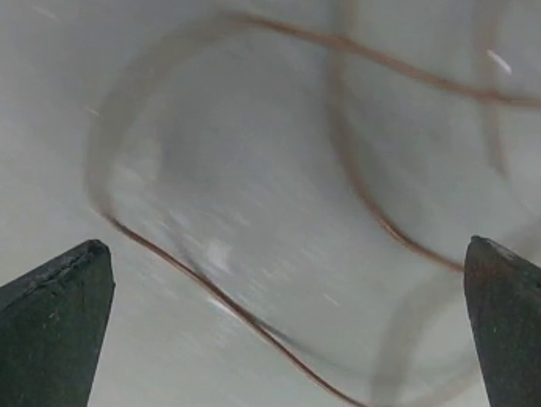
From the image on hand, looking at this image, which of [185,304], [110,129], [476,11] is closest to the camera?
[476,11]

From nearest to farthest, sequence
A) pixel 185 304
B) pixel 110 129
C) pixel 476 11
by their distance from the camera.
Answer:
1. pixel 476 11
2. pixel 110 129
3. pixel 185 304

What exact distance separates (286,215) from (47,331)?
0.079 m

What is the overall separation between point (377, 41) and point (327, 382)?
107 mm

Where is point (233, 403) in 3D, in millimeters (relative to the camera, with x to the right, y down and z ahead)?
(-12, 65, 203)

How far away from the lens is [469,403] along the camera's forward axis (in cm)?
19.3

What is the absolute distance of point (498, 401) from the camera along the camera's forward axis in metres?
0.126

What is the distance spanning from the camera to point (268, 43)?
6.10 inches

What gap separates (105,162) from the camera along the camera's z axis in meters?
0.173

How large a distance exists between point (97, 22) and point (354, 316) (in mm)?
110

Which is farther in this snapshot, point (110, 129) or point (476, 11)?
point (110, 129)

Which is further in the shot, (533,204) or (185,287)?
(185,287)

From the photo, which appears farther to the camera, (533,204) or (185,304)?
(185,304)

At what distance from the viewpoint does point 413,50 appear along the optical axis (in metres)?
0.152

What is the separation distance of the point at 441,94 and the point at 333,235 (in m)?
0.049

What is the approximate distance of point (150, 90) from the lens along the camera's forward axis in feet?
0.536

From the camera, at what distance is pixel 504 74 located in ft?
0.497

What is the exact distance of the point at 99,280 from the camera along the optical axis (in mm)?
142

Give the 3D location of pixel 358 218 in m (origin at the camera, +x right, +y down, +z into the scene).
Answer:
(0.025, 0.004, 0.172)

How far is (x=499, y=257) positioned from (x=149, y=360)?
12.0 centimetres

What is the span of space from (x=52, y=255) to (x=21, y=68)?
57 millimetres

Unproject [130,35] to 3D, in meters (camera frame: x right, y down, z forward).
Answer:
(-0.036, -0.044, 0.158)

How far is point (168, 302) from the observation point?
0.622ft
